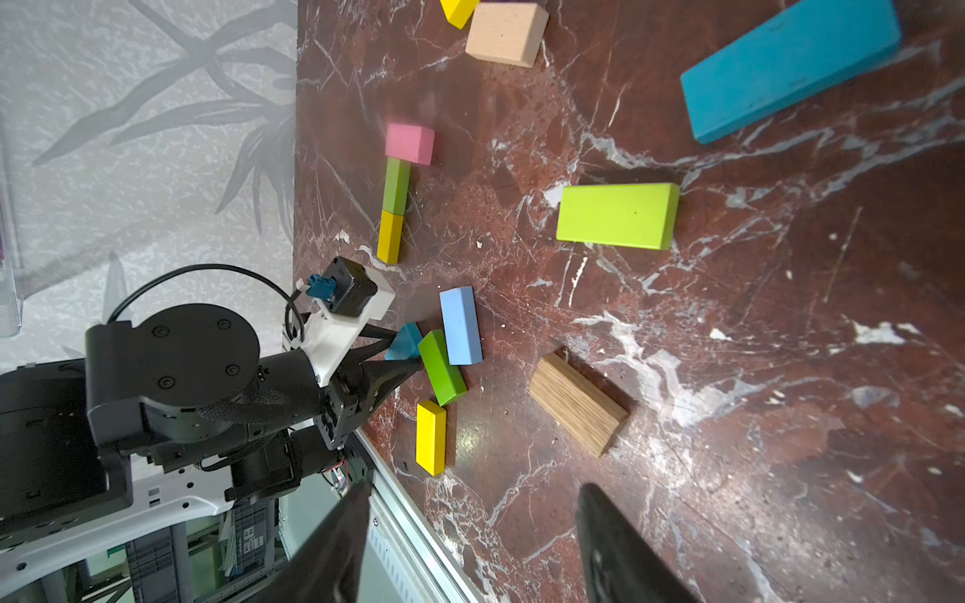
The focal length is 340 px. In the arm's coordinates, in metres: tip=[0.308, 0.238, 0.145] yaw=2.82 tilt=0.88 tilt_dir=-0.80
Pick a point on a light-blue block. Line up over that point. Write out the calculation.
Light-blue block: pixel (460, 325)
Going straight down, the gripper lands at: (656, 382)
Gap right in the image ≈ -0.147 m
Gap up in the image ≈ 0.014 m
Image right, in the arm's axes = (cos(yaw), sin(yaw)) = (cos(2.82), sin(2.82)) = (-0.949, 0.316)
Image up, in the arm's axes = (-sin(yaw), cos(yaw)) = (-0.316, -0.949)
Move = gap right · image right + gap up · image up = -0.147 · (-0.949, 0.316) + 0.014 · (-0.316, -0.949) = (0.135, -0.060) m
Target = tip + move = (0.308, 0.238) + (0.135, -0.060) = (0.443, 0.178) m
Distance to move = √(0.135² + (-0.060)²) = 0.148 m
Lined up before moving (within 0.02 m)? 0.148 ≥ 0.02, so no
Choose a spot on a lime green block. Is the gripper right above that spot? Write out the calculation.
Lime green block: pixel (608, 214)
Going straight down, the gripper lands at: (656, 382)
Gap right in the image ≈ -0.025 m
Gap up in the image ≈ 0.087 m
Image right, in the arm's axes = (cos(yaw), sin(yaw)) = (cos(2.82), sin(2.82)) = (-0.949, 0.316)
Image up, in the arm's axes = (-sin(yaw), cos(yaw)) = (-0.316, -0.949)
Move = gap right · image right + gap up · image up = -0.025 · (-0.949, 0.316) + 0.087 · (-0.316, -0.949) = (-0.004, -0.090) m
Target = tip + move = (0.308, 0.238) + (-0.004, -0.090) = (0.304, 0.148) m
Distance to move = √((-0.004)² + (-0.090)²) = 0.090 m
Lined up (within 0.02 m)? 0.090 ≥ 0.02, so no
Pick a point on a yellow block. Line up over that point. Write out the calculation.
Yellow block: pixel (430, 415)
Going straight down, the gripper lands at: (656, 382)
Gap right in the image ≈ -0.193 m
Gap up in the image ≈ -0.074 m
Image right, in the arm's axes = (cos(yaw), sin(yaw)) = (cos(2.82), sin(2.82)) = (-0.949, 0.316)
Image up, in the arm's axes = (-sin(yaw), cos(yaw)) = (-0.316, -0.949)
Move = gap right · image right + gap up · image up = -0.193 · (-0.949, 0.316) + (-0.074) · (-0.316, -0.949) = (0.207, 0.009) m
Target = tip + move = (0.308, 0.238) + (0.207, 0.009) = (0.515, 0.247) m
Distance to move = √(0.207² + 0.009²) = 0.207 m
Lined up before moving (within 0.02 m)? 0.207 ≥ 0.02, so no
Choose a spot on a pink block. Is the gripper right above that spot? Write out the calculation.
Pink block: pixel (410, 141)
Going straight down, the gripper lands at: (656, 382)
Gap right in the image ≈ -0.215 m
Gap up in the image ≈ 0.167 m
Image right, in the arm's axes = (cos(yaw), sin(yaw)) = (cos(2.82), sin(2.82)) = (-0.949, 0.316)
Image up, in the arm's axes = (-sin(yaw), cos(yaw)) = (-0.316, -0.949)
Move = gap right · image right + gap up · image up = -0.215 · (-0.949, 0.316) + 0.167 · (-0.316, -0.949) = (0.151, -0.226) m
Target = tip + move = (0.308, 0.238) + (0.151, -0.226) = (0.459, 0.012) m
Distance to move = √(0.151² + (-0.226)²) = 0.272 m
Lined up (within 0.02 m)? 0.272 ≥ 0.02, so no
